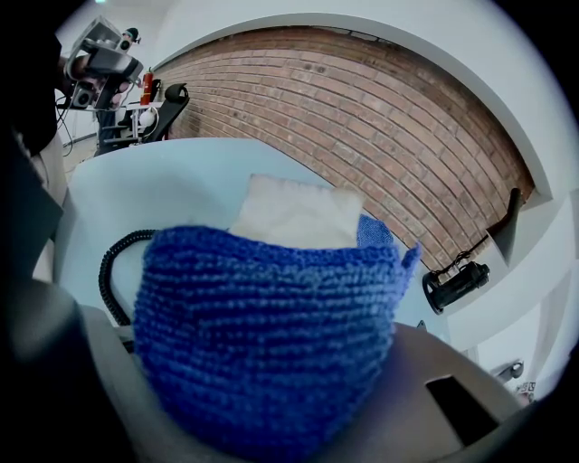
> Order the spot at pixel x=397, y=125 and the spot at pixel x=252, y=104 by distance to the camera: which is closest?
The spot at pixel x=397, y=125.
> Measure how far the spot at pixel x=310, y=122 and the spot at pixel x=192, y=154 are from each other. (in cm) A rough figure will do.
50 cm.
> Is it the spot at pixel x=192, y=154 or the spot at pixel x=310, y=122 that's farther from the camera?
The spot at pixel x=310, y=122.
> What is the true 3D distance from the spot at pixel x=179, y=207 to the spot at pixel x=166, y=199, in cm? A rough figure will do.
4 cm.
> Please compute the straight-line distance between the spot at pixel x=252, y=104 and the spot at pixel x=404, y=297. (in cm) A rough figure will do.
109 cm.
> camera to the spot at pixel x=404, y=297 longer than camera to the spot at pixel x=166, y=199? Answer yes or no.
Yes.
